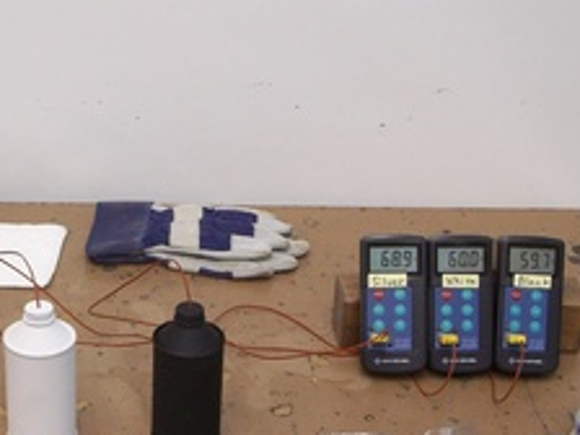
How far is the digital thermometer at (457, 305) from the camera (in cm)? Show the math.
Edge pixels: (460, 234), (460, 375)
True size ~ 15.0 cm
Size in the image = 375 - 234 = 141 px
Focal length ~ 1330 px
Distance from the camera = focal length * true size / size in the image = 1330 * 15.0 / 141 = 141.5 cm
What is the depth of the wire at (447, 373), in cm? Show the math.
Edge pixels: (414, 388), (457, 351)
True size ~ 5.9 cm
Size in the image = sqrt((457 - 414)**2 + (388 - 351)**2) = 57 px
Distance from the camera = focal length * true size / size in the image = 1330 * 5.9 / 57 = 137.7 cm
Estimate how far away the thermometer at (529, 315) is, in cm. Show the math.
Edge pixels: (531, 236), (527, 376)
True size ~ 15.0 cm
Size in the image = sqrt((531 - 527)**2 + (376 - 236)**2) = 140 px
Distance from the camera = focal length * true size / size in the image = 1330 * 15.0 / 140 = 142.5 cm
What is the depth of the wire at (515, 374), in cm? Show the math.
Edge pixels: (524, 347), (495, 404)
True size ~ 6.7 cm
Size in the image = sqrt((524 - 495)**2 + (404 - 347)**2) = 64 px
Distance from the camera = focal length * true size / size in the image = 1330 * 6.7 / 64 = 139.2 cm
